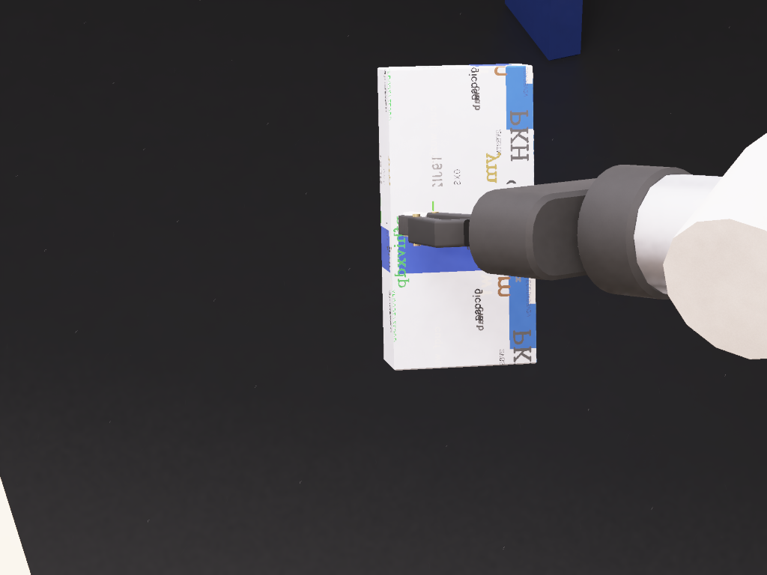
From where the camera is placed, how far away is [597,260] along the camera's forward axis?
48.39 inches

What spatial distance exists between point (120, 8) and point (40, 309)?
758mm

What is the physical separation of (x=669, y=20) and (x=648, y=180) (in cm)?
227.1

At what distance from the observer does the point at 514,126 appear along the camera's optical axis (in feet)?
4.381

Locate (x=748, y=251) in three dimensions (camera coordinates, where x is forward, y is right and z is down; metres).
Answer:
(1.132, 0.186, -0.019)

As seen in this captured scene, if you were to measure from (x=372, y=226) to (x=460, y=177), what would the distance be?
66.99 inches

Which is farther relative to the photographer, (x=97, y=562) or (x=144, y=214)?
(x=144, y=214)

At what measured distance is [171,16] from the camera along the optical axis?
3.479m

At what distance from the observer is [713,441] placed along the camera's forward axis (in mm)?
2679

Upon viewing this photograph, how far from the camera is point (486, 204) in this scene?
1.243m

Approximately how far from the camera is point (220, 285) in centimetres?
293.8

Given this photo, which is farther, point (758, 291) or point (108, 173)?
point (108, 173)

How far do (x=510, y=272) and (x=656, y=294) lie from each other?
0.082 m

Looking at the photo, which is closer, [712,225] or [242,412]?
[712,225]

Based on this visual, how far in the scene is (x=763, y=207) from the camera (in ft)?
3.718

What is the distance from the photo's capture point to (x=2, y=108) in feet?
10.770

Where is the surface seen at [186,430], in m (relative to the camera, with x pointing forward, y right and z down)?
(2.714, -0.240, 0.174)

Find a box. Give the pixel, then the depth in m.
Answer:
(447, 170), 1.332 m
